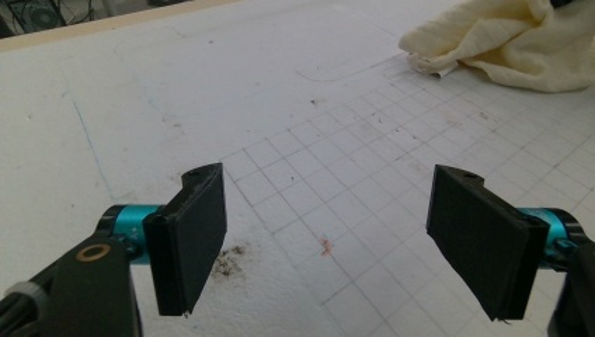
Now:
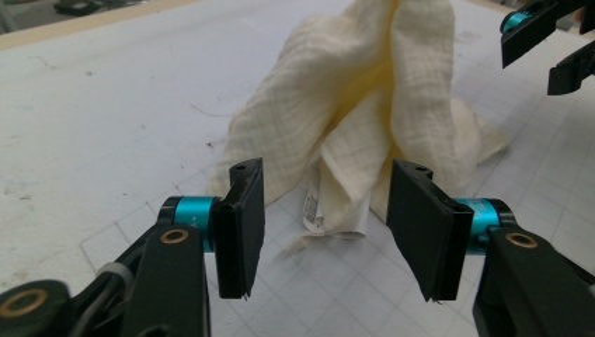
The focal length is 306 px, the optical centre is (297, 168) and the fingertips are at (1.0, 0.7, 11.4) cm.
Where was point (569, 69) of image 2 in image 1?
out of view
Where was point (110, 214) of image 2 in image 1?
[239, 142]
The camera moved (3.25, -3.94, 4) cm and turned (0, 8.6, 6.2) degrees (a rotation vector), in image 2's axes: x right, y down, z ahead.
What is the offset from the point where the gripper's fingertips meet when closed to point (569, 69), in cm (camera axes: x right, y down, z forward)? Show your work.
In image 1: out of view, so can't triangulate
Depth by eye ≈ 17.2 cm
Right of the camera = (x - centre x) · depth / focal length = (569 - 297) · 17.2 / 306 = 15.3 cm
Down from the camera = (y - centre y) · depth / focal length = (69 - 168) · 17.2 / 306 = -5.6 cm
From the fingertips = (right, down, depth) - fingertips = (15.3, -5.6, 17.2) - (1.0, 0.7, 11.4) = (14.3, -6.3, 5.8) cm
Between the fingers? no
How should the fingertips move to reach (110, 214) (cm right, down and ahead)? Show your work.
In image 1: (239, 142)
Lens distortion: small
Corrected for the turn = (239, 142) rotated by (0, -8.6, -6.2) degrees = (187, 150)
Disparity in x = 187 - 110 = 77 px
Pixels from centre = 187 - 297 = -110 px
Depth = (focal length · move right - pixels from centre · move ahead) / disparity = (306 · 3.25 - (-110) · 4) / 77 = (994.5 - (-440)) / 77 = 1434.5 / 77 = 18.6 cm
Right of the camera = (x - centre x) · depth / focal length = (110 - 297) · 18.6 / 306 = -11.4 cm
Down from the camera = (y - centre y) · depth / focal length = (214 - 168) · 18.6 / 306 = 2.8 cm
From the fingertips = (right, down, depth) - fingertips = (-11.4, 2.8, 18.6) - (1.0, 0.7, 11.4) = (-12.4, 2.1, 7.2) cm
Between the fingers? no
